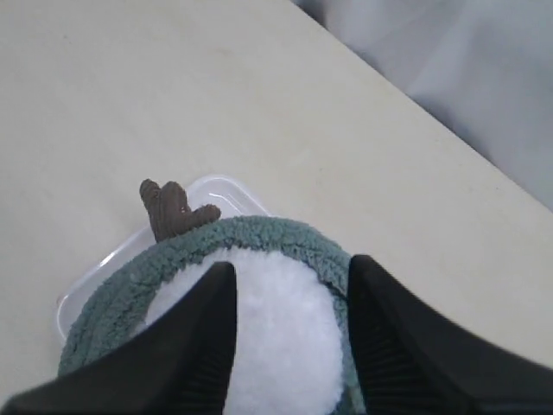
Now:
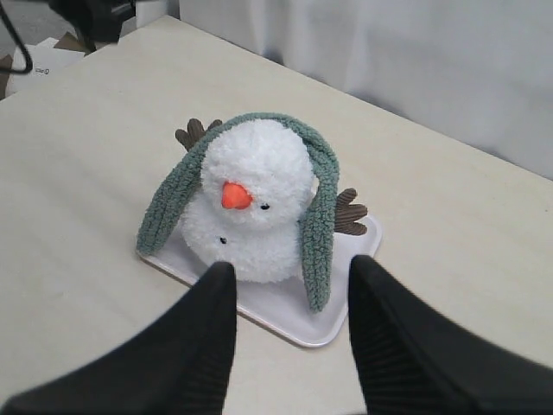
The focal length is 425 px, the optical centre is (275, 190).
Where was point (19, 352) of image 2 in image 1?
out of view
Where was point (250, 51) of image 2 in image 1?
out of view
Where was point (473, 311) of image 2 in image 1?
out of view
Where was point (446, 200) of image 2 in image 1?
[519, 320]
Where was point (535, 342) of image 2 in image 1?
out of view
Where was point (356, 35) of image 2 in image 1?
[456, 24]
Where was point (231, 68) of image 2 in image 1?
[242, 18]
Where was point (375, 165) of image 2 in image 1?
[429, 241]
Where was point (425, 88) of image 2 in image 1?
[536, 135]
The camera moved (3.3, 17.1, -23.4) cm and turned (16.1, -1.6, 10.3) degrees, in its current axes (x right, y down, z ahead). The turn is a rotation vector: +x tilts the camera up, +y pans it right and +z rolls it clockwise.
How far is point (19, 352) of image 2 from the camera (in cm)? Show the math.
Same point in image 1: out of view, so can't triangulate
Depth by eye ≈ 42.6 cm
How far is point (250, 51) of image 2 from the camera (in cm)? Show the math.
Same point in image 1: out of view, so can't triangulate
Depth by eye ≈ 79.4 cm
